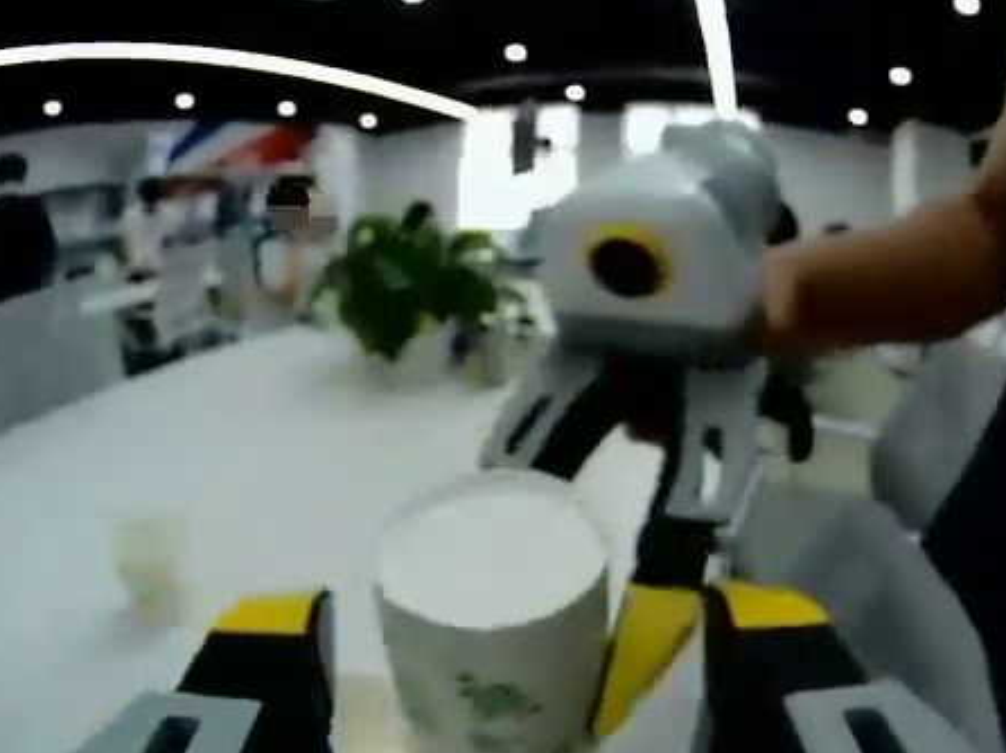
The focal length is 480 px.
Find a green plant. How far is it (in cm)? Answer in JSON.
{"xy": [398, 278], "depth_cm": 74.4}
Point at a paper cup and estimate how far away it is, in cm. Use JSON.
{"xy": [492, 587], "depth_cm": 9.1}
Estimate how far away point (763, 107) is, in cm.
409.6
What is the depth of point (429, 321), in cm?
83.7
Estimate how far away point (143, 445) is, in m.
0.60
